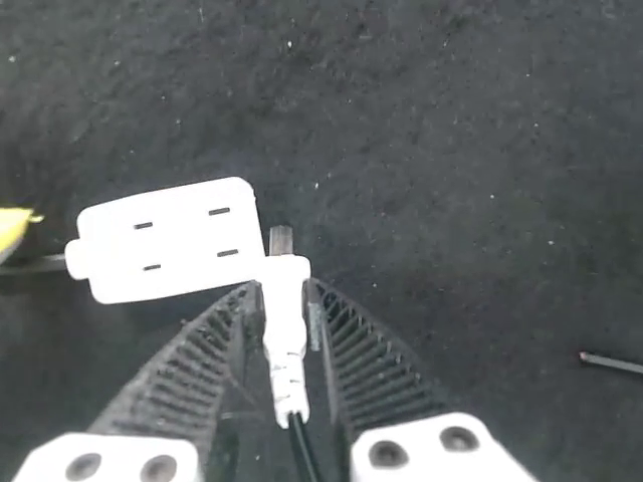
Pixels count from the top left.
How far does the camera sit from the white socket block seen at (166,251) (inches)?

Approx. 5.3 inches.

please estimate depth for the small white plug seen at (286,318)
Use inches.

Approx. 4.9 inches.

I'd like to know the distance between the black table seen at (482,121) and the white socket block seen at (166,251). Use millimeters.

Approx. 106 millimeters.

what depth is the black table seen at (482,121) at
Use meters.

Approx. 0.146 meters.

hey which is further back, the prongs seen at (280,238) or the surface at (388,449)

The prongs seen at (280,238).

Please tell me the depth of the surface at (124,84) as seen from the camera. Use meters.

Approx. 0.142 meters.

